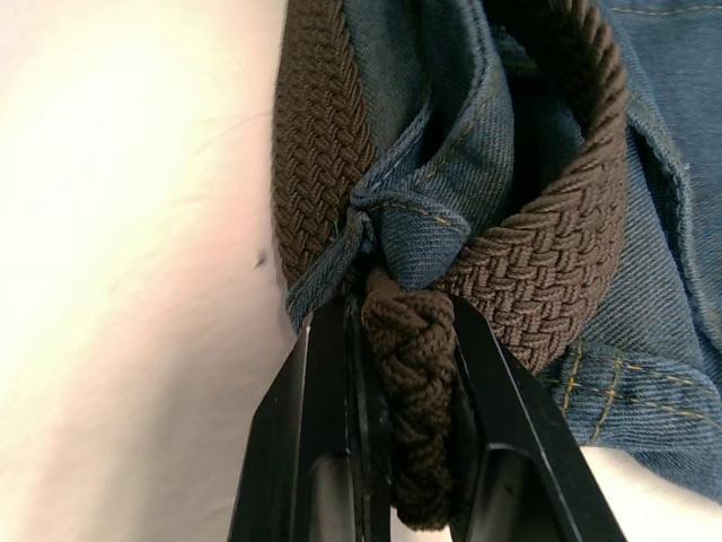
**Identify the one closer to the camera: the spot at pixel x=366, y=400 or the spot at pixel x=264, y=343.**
the spot at pixel x=366, y=400

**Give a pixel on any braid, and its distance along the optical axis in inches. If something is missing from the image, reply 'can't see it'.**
x=411, y=395, 2.4in

